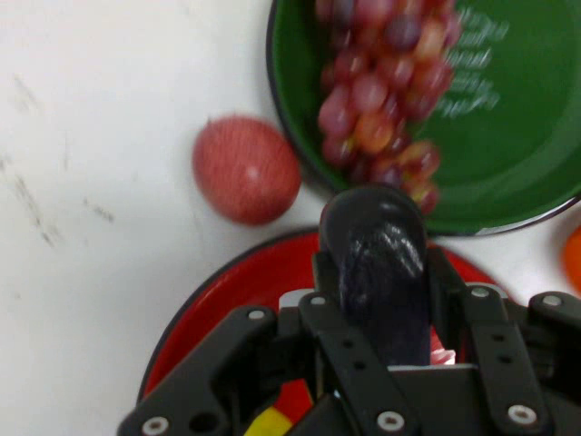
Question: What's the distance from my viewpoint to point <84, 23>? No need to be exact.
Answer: 14 inches.

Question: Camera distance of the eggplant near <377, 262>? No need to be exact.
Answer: 7 inches.

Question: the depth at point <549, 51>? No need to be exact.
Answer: 13 inches.

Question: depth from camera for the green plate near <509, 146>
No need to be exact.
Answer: 13 inches.

